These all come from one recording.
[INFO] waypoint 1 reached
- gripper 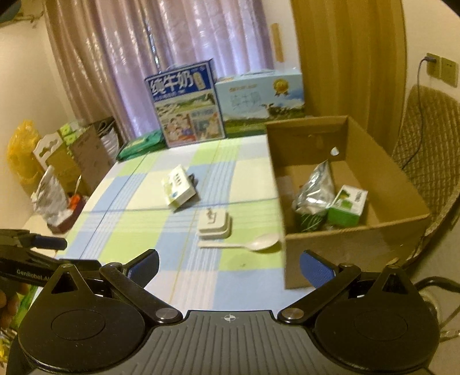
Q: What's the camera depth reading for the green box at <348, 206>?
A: 32.7 centimeters.
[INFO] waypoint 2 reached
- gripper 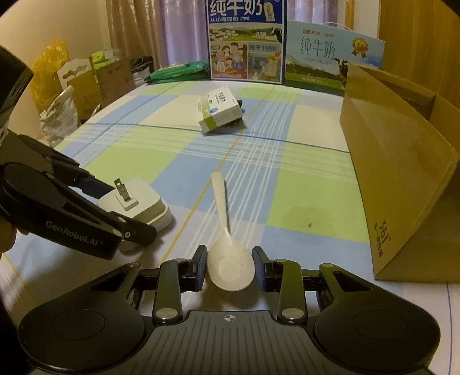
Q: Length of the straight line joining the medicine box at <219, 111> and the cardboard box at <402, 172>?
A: 27.3 centimeters.
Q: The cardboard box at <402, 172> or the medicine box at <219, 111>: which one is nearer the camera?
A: The cardboard box.
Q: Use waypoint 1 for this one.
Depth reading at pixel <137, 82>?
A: 143.0 centimeters.
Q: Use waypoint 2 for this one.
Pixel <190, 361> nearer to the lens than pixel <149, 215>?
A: Yes.
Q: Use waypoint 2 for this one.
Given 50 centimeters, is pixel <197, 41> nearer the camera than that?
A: No.
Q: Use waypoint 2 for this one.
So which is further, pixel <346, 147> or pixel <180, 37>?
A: Pixel <180, 37>.
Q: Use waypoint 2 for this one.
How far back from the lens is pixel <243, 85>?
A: 53.7 centimeters.
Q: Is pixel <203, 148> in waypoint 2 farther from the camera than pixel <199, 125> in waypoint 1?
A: No.
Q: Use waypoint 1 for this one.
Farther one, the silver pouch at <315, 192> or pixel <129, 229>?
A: Pixel <129, 229>.
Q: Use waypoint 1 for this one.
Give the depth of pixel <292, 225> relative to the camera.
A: 33.1 centimeters.
